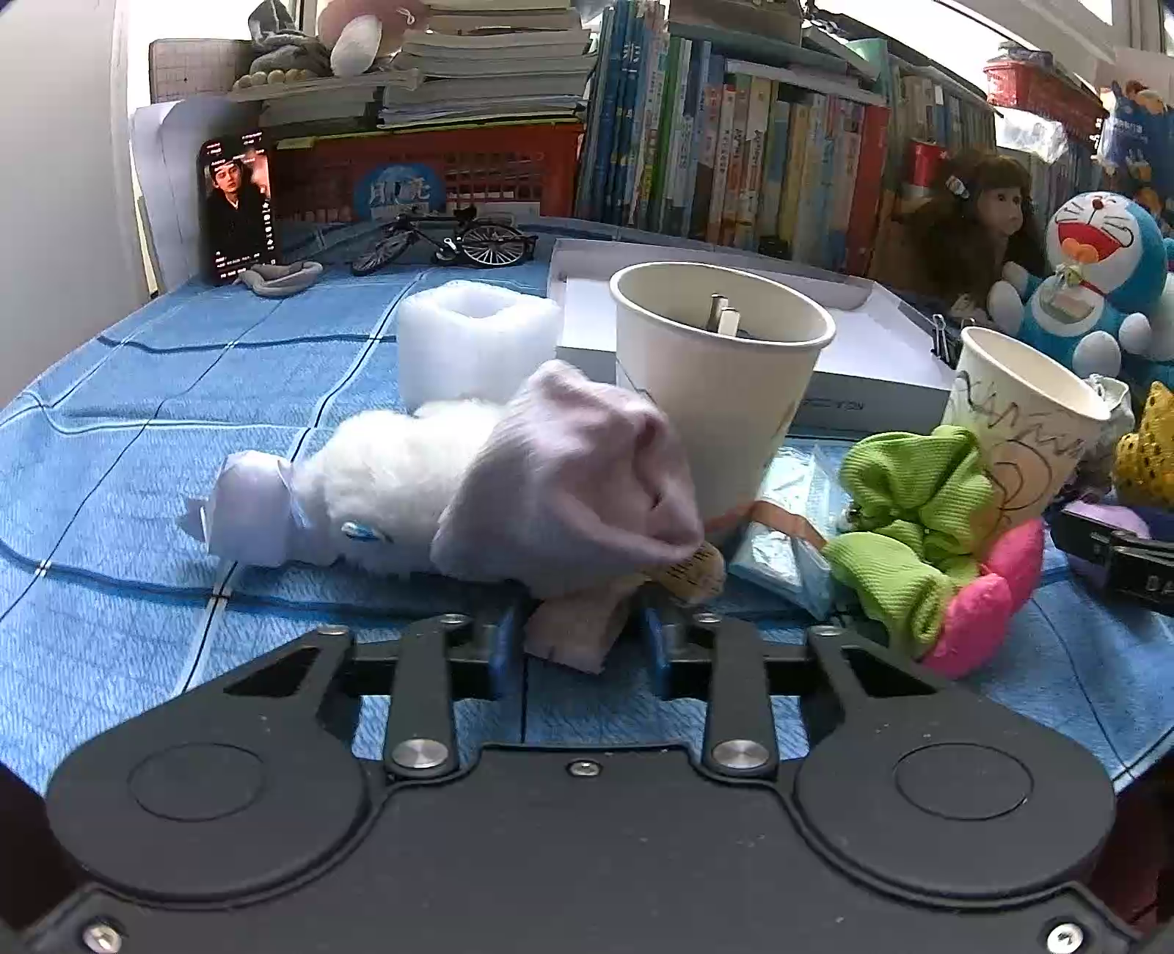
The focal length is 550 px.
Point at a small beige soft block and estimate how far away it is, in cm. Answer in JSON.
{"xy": [569, 632], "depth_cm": 15.1}
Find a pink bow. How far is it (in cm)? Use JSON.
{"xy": [984, 610], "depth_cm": 12.9}
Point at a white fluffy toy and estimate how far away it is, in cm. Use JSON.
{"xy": [389, 470], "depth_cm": 16.3}
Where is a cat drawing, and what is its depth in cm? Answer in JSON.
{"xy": [1025, 469], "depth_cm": 15.7}
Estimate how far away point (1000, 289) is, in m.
0.456
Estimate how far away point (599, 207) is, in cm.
55.5
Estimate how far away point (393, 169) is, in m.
0.501
